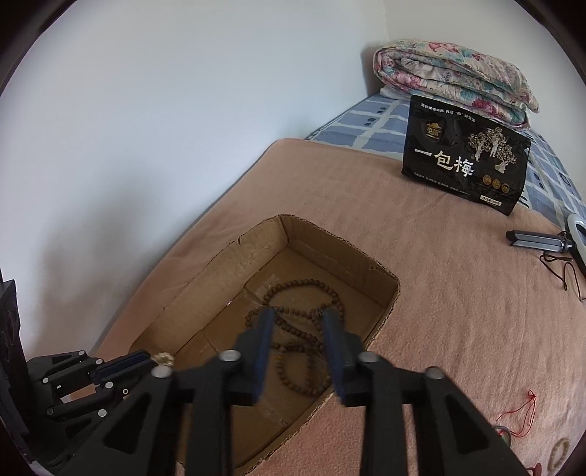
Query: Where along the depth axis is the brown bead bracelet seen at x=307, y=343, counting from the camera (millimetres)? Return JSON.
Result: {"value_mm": 221}
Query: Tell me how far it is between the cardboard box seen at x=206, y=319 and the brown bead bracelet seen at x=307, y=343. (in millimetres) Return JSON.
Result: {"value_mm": 127}
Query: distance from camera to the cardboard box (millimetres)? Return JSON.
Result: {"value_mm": 252}
